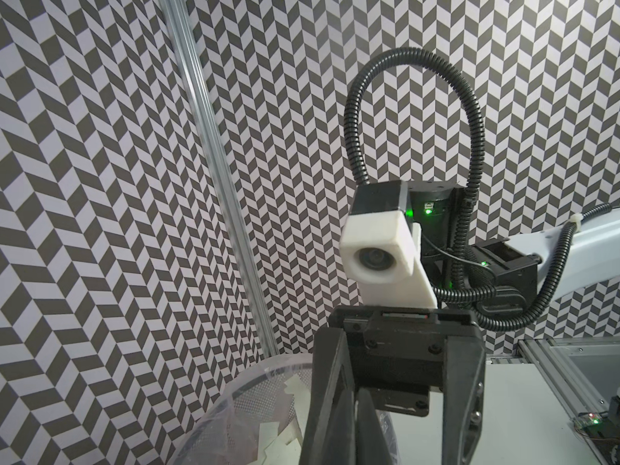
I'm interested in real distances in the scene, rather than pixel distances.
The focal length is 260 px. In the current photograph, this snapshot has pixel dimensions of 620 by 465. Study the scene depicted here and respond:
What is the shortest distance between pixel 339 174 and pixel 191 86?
1.099 feet

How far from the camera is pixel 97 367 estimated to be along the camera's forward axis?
361mm

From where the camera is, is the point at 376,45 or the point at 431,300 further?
the point at 376,45

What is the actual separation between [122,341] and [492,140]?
72.7cm

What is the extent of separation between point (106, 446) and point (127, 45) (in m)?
0.531

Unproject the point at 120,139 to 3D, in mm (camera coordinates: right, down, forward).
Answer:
(-267, -123, 424)

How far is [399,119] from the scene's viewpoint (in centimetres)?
53.8

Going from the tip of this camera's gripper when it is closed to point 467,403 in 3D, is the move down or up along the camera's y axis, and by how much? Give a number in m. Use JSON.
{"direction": "down", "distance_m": 0.019}

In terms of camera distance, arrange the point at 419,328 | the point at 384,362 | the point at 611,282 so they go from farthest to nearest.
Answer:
1. the point at 611,282
2. the point at 384,362
3. the point at 419,328

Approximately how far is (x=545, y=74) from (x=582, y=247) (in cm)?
42.8

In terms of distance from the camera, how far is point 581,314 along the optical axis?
1.769 ft

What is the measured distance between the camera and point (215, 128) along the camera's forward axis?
0.601 metres

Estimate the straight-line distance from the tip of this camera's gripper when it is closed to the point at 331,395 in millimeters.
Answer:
52

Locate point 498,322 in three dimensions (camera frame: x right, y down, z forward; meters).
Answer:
(0.155, 0.069, 0.192)

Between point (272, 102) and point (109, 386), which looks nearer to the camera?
point (109, 386)

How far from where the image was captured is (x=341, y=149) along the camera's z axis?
58.0 cm

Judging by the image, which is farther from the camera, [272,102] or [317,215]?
[317,215]

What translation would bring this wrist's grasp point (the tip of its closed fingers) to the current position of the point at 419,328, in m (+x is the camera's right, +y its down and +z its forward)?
(0.054, -0.001, 0.057)

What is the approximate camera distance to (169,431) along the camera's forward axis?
0.441 metres

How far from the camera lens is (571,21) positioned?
0.417 meters

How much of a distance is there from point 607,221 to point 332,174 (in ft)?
1.517

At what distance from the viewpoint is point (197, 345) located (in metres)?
0.518

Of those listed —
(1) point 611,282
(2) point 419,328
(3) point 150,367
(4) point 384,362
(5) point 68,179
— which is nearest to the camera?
(2) point 419,328

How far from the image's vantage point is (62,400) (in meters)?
0.325

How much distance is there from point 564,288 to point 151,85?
0.628m

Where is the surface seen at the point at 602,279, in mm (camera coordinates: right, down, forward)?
(275, 40, 207)

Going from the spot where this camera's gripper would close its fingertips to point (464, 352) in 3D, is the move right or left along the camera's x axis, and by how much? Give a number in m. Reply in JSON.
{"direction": "right", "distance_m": 0.069}
